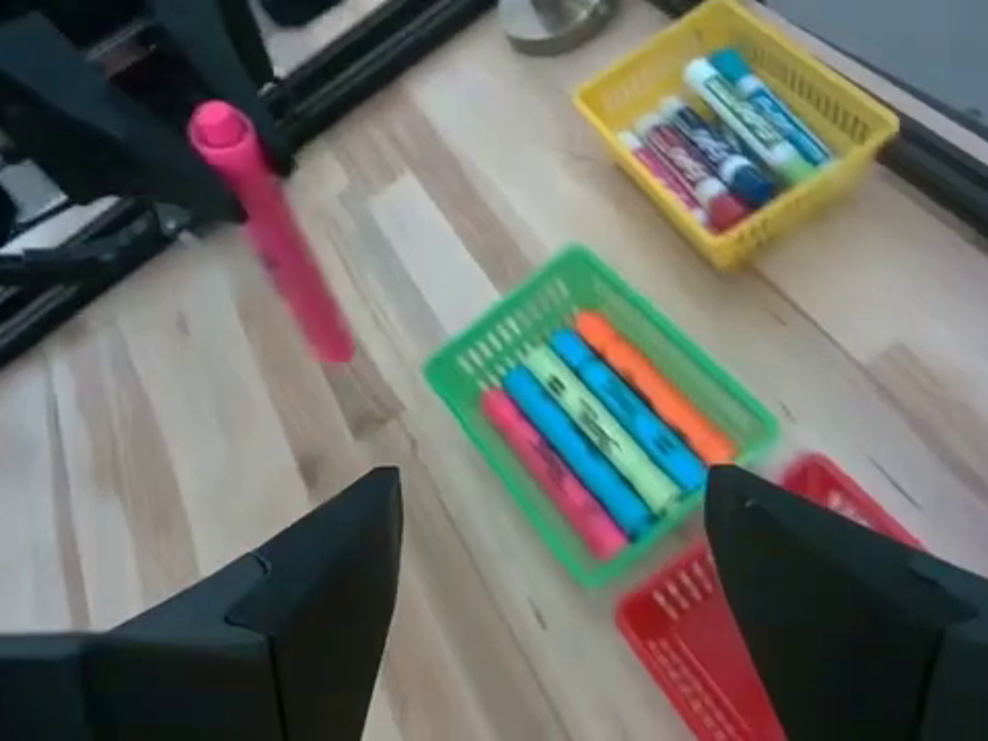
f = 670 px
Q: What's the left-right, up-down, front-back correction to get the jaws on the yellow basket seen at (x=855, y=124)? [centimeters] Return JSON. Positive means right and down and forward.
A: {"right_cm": 18.4, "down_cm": -5.6, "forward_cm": 28.4}
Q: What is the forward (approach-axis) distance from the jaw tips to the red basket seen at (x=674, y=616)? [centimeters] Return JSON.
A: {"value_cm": 15.7}
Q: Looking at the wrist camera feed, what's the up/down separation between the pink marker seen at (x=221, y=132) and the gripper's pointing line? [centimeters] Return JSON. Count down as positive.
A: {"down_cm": -5.4}
